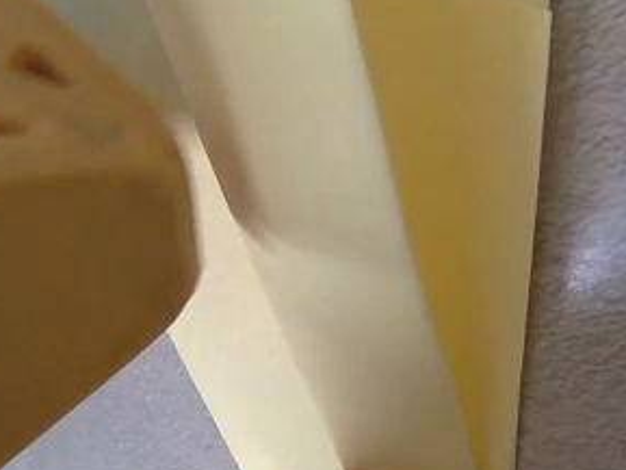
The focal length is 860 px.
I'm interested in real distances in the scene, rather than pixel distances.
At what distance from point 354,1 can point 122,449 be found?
3.67 inches

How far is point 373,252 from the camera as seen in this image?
0.078 m

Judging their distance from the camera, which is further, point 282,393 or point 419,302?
point 282,393

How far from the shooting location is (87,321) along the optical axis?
62 millimetres

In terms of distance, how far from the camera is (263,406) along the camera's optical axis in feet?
0.329

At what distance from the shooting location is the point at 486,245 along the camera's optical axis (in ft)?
0.227

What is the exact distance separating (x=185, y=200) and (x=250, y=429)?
48mm

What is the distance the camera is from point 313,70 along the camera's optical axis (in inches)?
3.01

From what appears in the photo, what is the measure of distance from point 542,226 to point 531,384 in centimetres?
1.4

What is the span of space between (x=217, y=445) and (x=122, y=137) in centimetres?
6.3

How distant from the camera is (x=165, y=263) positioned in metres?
0.065

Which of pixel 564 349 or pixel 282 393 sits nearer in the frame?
pixel 564 349

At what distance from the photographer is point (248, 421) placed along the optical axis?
4.09 inches

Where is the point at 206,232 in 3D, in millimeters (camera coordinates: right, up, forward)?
(-12, 0, 99)

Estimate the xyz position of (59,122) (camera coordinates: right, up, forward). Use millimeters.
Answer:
(-18, 8, 60)

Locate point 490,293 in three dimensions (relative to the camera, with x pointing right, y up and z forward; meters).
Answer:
(0.015, -0.005, 0.070)

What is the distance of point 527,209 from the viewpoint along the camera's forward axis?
0.065 m

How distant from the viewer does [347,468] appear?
0.301 ft

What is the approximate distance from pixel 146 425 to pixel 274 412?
3.7 centimetres

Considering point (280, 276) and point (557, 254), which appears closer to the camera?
point (557, 254)

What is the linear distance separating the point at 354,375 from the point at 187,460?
1.83 inches
